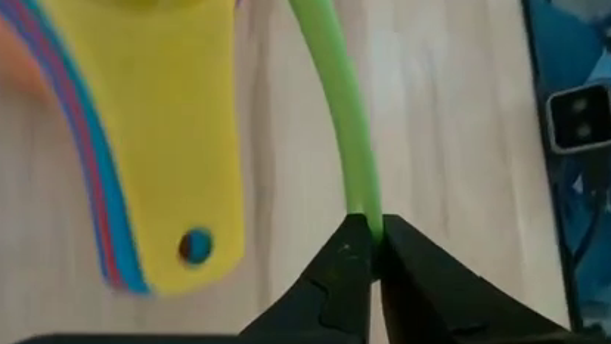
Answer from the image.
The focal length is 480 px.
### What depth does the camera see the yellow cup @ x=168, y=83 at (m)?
It's 0.120 m away.

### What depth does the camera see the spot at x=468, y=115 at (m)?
It's 0.289 m away.

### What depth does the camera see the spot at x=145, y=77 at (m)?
It's 0.117 m away.

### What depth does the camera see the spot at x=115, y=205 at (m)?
It's 0.122 m away.

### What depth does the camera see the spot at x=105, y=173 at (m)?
It's 0.119 m away.

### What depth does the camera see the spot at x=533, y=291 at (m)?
It's 0.293 m away.

